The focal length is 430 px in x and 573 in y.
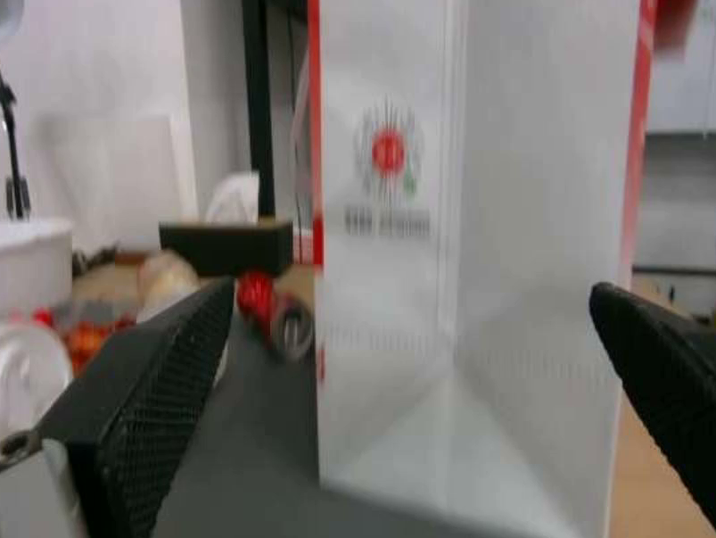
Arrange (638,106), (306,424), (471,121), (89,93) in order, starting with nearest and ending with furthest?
(638,106) → (471,121) → (306,424) → (89,93)

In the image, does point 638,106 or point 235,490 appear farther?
point 235,490

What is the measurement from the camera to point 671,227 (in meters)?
2.584

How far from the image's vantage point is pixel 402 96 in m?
0.269

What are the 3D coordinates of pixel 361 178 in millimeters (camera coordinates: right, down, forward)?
(3, -44, 284)

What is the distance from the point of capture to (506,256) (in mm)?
253

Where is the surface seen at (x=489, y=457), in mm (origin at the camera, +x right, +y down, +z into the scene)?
(84, 90, 272)

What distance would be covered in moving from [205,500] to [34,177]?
3.093 feet

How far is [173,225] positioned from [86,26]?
37.4 centimetres

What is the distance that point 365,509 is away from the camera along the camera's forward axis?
0.934 ft

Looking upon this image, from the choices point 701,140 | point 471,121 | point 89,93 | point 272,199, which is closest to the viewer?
point 471,121

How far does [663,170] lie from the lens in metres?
2.536

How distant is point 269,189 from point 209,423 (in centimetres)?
71.7

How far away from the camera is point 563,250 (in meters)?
0.237

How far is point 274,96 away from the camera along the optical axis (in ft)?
3.655

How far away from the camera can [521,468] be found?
0.866 feet

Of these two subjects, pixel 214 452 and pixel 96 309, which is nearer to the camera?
pixel 214 452

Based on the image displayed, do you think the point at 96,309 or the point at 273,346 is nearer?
the point at 273,346

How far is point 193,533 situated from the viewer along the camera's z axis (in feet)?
0.902

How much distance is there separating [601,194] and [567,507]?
0.459ft

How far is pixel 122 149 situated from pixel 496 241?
2.776 ft

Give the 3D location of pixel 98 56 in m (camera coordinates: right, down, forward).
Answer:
(-0.520, -0.319, 0.881)
